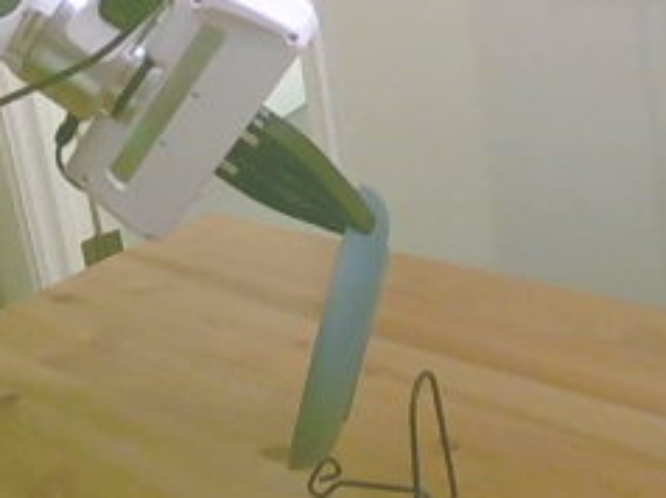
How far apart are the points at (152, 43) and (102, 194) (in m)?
0.130
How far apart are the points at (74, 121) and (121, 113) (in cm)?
5.9
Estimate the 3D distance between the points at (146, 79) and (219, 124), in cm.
5.0
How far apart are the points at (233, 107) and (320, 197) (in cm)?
7.9
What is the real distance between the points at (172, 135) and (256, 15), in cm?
10.6
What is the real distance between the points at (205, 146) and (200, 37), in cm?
7.2
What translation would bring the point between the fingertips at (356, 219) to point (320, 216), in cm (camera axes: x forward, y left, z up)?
-0.9, 2.2, 0.3
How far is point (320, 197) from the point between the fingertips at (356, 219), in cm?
3.1
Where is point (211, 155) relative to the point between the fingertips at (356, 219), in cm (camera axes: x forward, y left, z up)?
-2.0, 8.8, 4.1
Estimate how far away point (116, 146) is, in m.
0.677
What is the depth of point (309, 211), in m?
0.672
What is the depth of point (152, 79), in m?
0.642
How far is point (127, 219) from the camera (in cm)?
70.0
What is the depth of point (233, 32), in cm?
61.3
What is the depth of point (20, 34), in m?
0.614
